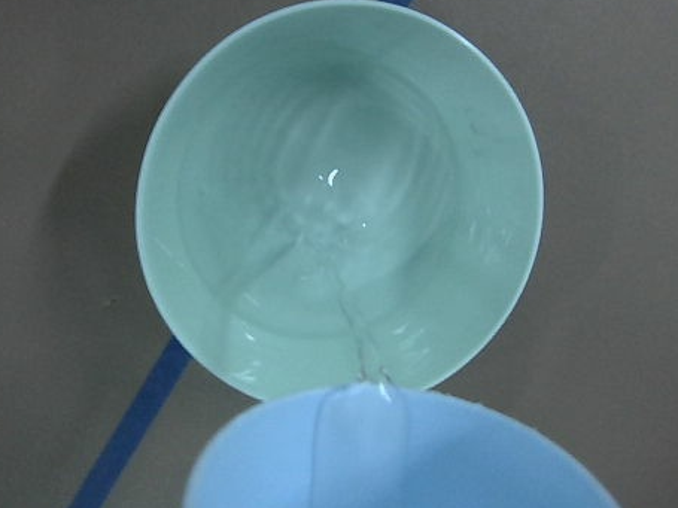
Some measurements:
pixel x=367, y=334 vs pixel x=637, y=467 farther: pixel x=637, y=467
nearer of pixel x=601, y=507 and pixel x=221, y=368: pixel x=601, y=507
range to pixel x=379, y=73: 223 mm
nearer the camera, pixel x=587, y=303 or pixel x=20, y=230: pixel x=20, y=230
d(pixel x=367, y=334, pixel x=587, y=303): 94 mm
